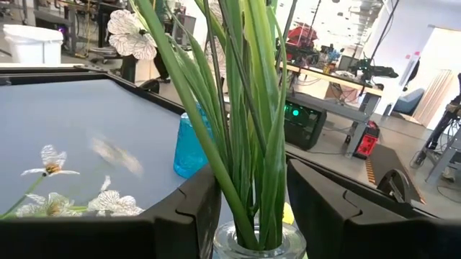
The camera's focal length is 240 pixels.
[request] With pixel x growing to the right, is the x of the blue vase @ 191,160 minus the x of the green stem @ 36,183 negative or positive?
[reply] positive
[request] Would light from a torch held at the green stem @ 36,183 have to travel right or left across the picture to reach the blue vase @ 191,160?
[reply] right
